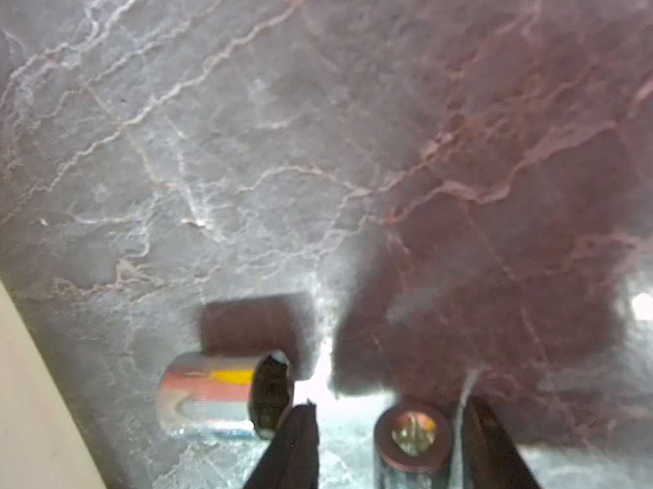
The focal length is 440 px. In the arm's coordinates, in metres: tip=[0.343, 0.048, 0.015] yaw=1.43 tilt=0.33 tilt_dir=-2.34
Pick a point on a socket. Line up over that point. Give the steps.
Socket: at (412, 482)
Going straight down, the gripper lands at: (386, 432)
Offset right in the picture ~ 0.007 m
Offset up in the picture ~ -0.002 m
Picture right, in the arm's axes = (cos(yaw), sin(yaw)) = (cos(1.43), sin(1.43)) = (0.140, 0.990)
Picture up, in the arm's axes = (-sin(yaw), cos(yaw)) = (-0.990, 0.140)
Move = offset right * picture right + offset up * picture up = 0.007 * (0.140, 0.990) + (-0.002) * (-0.990, 0.140) = (0.003, 0.007) m
Goal = tip + move = (0.343, 0.048) + (0.003, 0.007) = (0.346, 0.055) m
Length of the move = sqrt(0.003**2 + 0.007**2) = 0.008 m
Lined up before the move (within 0.02 m)? 0.008 < 0.02, so yes
